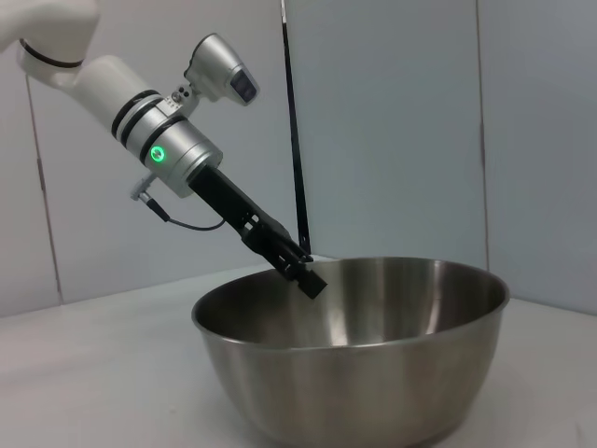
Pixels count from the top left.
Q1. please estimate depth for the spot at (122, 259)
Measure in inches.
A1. 34.4

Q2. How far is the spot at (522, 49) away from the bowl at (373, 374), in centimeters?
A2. 43.0

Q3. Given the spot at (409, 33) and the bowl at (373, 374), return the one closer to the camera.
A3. bowl at (373, 374)

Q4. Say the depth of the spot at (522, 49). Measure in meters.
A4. 0.592

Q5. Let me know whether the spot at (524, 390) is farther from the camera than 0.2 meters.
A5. Yes.

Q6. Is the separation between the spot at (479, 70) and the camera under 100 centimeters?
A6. Yes.

